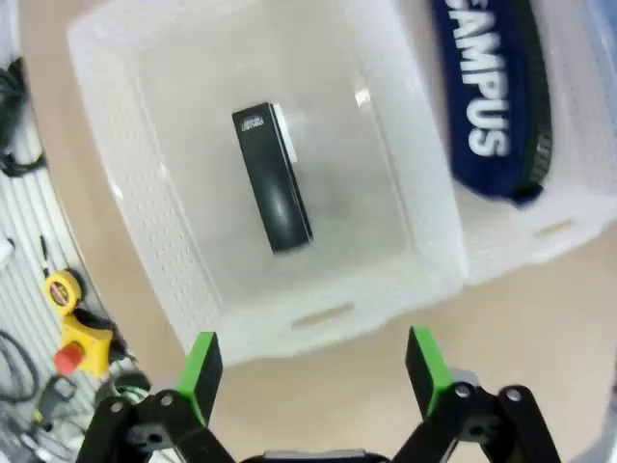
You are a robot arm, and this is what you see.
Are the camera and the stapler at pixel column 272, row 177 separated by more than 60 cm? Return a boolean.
False
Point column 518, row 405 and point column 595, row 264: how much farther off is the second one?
22.9 cm.
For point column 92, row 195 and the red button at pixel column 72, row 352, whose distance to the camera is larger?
The red button at pixel column 72, row 352.
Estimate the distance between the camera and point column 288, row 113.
27.5 cm.
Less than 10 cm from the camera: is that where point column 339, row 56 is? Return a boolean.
False
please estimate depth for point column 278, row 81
26.7 cm.
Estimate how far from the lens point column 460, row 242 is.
23.1 cm.
